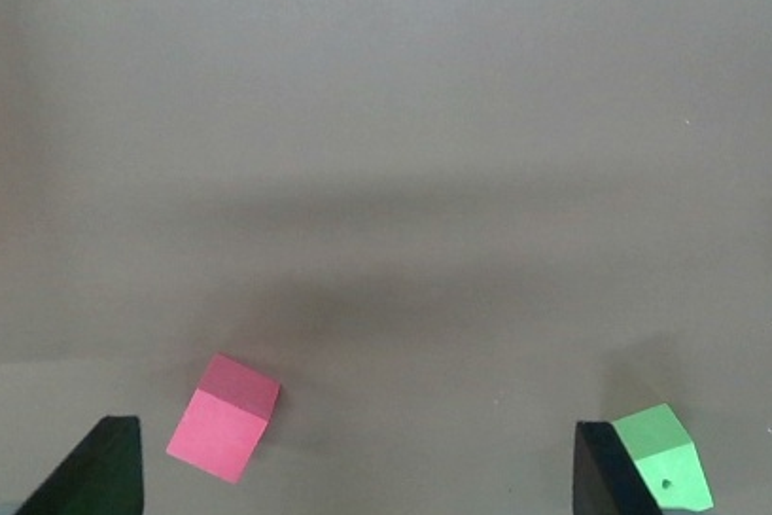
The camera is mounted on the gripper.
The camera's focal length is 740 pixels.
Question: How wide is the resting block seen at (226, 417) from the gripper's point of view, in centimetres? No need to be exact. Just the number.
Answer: 6

